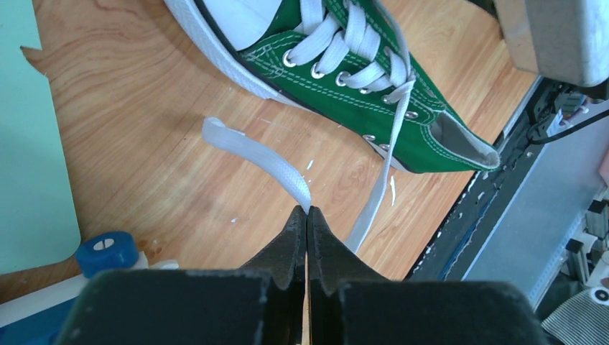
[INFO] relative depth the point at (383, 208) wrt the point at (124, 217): 128mm
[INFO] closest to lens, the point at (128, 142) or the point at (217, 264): the point at (128, 142)
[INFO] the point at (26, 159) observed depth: 145mm
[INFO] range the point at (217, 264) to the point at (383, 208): 165mm
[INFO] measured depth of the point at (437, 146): 225mm
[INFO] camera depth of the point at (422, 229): 358mm
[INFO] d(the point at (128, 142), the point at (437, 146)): 200mm
